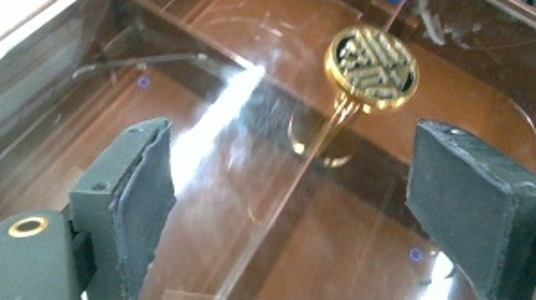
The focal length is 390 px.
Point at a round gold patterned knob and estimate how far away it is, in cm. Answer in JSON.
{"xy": [373, 69], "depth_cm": 13.1}
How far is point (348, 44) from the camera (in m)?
0.135
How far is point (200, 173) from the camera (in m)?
0.198
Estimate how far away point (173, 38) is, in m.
0.199
